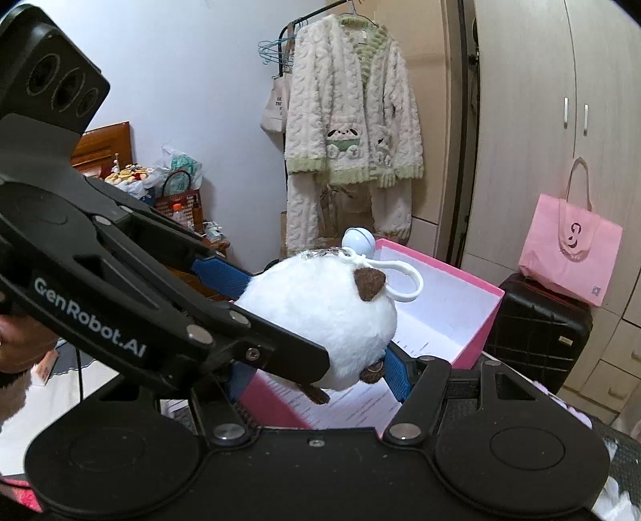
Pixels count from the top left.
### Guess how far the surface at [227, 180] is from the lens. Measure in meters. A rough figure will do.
Roughly 1.40 meters.

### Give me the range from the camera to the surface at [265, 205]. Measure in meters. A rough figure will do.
Roughly 1.58 meters.

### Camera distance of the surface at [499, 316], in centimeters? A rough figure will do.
Roughly 80 centimeters.

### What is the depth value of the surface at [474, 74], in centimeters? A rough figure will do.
Roughly 92 centimeters.

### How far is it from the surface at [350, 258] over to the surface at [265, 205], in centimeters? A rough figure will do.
Roughly 152 centimeters.

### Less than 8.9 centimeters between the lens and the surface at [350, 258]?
No.

